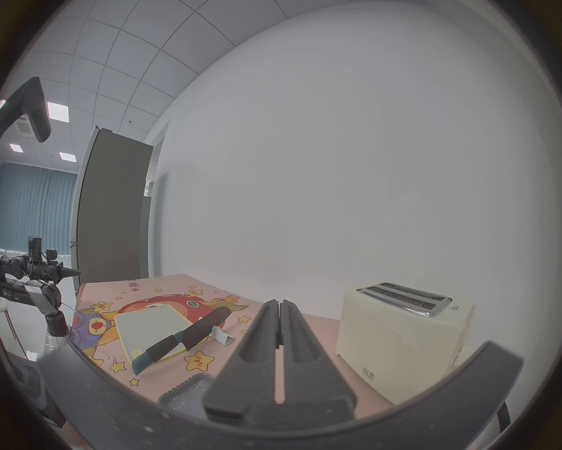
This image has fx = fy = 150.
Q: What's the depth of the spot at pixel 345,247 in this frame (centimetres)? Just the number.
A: 41.7
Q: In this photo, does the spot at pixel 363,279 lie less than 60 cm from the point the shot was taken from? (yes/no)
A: Yes.
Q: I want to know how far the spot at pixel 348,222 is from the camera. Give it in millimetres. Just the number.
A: 421
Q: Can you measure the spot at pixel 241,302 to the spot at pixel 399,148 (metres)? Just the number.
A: 0.749
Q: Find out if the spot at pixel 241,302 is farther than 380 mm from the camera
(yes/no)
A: Yes.
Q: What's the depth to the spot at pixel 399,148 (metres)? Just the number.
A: 0.356
